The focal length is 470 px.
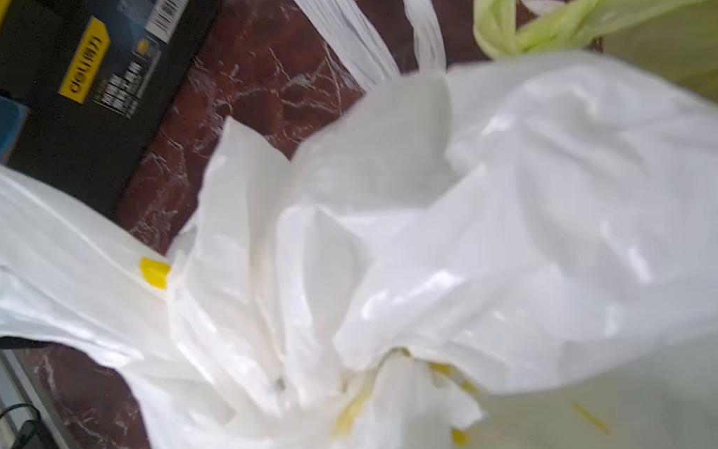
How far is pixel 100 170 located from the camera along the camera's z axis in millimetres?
381

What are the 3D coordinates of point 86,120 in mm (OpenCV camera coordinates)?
(-198, -69, 355)

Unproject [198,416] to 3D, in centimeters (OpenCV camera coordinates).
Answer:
(-3.6, 4.1, 10.3)

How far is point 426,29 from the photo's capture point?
0.822 feet

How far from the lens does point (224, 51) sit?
0.387 m

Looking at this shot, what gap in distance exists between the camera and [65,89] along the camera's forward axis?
336 mm

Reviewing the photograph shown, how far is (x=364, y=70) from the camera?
0.264 metres

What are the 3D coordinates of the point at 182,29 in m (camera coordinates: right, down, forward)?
(-0.134, -0.136, 0.378)

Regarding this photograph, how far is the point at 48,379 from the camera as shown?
416 mm

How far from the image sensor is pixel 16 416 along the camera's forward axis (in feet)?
1.396

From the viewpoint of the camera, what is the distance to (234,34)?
15.18 inches

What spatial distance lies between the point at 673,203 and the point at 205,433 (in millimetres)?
97

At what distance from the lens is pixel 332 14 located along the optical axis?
27.3 centimetres
